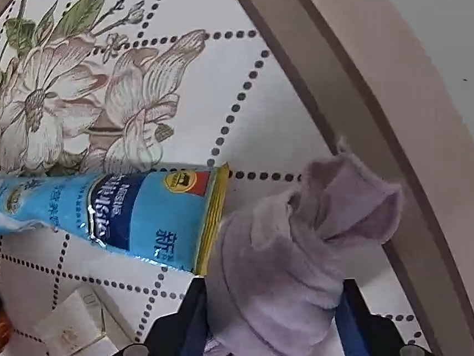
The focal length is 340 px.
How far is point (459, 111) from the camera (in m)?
0.108
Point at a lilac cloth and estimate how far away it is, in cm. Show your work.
Position in the image: (276, 275)
Opposite edges: (208, 267), (329, 328)
Size in the image = √((329 - 208)² + (328 - 267)²) = 136 px
Physical size ≈ 4.4 cm
Depth = focal length · physical size / size in the image = 340 · 4.4 / 136 = 11.0 cm
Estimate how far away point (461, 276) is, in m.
0.118
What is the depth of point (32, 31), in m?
0.130
